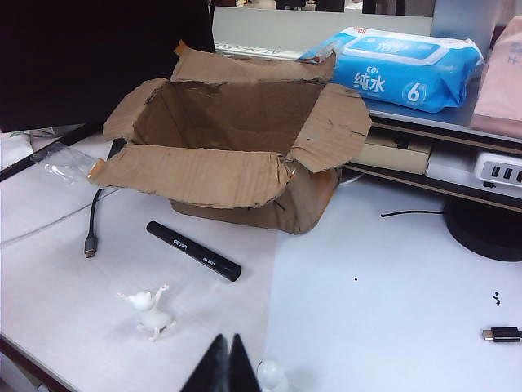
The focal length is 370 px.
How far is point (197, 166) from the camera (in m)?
0.349
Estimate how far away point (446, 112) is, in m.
0.406
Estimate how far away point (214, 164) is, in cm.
34.6
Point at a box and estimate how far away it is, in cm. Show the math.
Location: (243, 140)
Edges: (217, 218), (245, 58)
Size in pixels = sqrt((245 - 217)^2 + (218 - 58)^2) = 162 px
Real size ≈ 19.6 cm
Depth = focal length * real size / size in pixels = 370 * 19.6 / 162 = 44.8 cm
